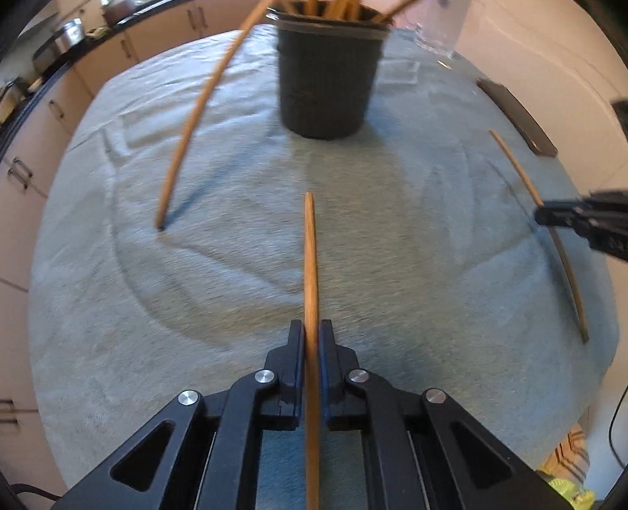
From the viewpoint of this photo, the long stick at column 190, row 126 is 136 mm away.
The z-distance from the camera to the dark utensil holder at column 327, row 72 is 121 mm.
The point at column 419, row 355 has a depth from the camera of 122 mm.
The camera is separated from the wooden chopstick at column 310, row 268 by 132 mm.
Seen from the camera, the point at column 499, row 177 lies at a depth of 176 mm.
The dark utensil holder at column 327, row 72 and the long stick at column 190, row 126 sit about 96 mm from each other.
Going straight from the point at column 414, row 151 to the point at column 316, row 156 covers 81 mm.
